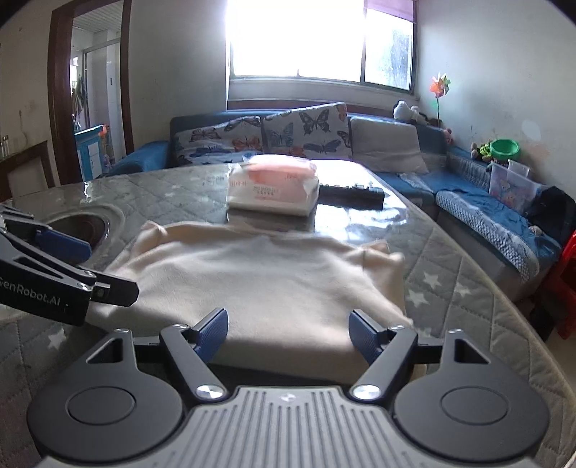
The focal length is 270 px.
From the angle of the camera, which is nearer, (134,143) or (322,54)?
(134,143)

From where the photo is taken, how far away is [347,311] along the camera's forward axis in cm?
18.0

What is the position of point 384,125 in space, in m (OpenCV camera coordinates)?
(0.733, -0.941, 1.799)

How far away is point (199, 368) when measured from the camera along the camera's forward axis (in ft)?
0.215

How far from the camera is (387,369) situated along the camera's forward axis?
0.066m

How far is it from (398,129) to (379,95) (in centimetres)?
94.4

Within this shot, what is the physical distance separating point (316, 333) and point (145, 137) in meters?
2.165

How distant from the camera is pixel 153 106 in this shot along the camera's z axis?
164.8 cm

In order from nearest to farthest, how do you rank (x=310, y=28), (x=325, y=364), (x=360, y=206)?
(x=325, y=364) → (x=360, y=206) → (x=310, y=28)

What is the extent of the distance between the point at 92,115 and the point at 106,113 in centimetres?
23.6

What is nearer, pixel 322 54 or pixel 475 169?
pixel 475 169

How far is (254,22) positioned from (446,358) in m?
3.077

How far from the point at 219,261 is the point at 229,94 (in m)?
2.541

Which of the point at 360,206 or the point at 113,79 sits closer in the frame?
the point at 360,206

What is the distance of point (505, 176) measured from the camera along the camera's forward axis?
4.300 ft

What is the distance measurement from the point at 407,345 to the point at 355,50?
3161 millimetres

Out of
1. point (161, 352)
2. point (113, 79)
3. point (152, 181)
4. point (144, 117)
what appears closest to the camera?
point (161, 352)

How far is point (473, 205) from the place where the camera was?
1.294 metres

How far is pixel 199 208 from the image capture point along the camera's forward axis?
0.382 meters

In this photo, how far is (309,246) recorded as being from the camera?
0.259 metres

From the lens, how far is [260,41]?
212.8 cm

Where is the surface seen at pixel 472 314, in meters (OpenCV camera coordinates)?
(0.177, 0.062, 0.207)

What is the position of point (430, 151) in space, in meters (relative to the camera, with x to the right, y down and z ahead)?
(1.212, -0.833, 1.954)
